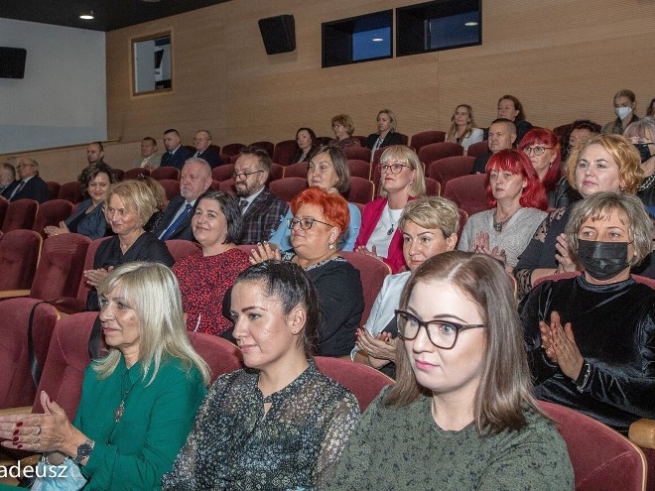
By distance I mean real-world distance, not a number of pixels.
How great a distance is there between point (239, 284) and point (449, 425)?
61 centimetres

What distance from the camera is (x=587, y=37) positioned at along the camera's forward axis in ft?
22.5

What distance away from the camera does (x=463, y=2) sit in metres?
7.69

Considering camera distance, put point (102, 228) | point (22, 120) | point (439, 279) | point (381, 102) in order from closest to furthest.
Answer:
1. point (439, 279)
2. point (102, 228)
3. point (381, 102)
4. point (22, 120)

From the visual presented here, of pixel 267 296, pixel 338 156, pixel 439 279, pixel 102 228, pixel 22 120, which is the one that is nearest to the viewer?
pixel 439 279

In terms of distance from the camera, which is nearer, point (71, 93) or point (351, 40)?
point (351, 40)

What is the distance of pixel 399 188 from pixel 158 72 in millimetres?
8807

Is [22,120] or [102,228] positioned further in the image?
[22,120]

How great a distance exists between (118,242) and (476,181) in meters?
2.03

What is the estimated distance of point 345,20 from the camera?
872cm

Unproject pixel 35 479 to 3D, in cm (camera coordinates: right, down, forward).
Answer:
(-75, 60, 193)

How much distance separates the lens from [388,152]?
11.5 ft

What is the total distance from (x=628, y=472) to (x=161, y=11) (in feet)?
34.0

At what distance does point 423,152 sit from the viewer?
640 centimetres

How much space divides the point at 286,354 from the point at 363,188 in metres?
3.28

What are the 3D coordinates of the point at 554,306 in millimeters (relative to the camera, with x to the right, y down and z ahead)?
(596, 159, 2022)

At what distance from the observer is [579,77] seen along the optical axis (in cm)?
695

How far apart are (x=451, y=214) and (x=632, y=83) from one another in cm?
489

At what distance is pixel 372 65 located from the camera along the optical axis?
8612 millimetres

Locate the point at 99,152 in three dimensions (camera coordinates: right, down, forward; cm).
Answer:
(-255, -104, 845)

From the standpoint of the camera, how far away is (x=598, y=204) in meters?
2.01

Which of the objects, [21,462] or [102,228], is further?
[102,228]

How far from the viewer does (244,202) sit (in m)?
4.24
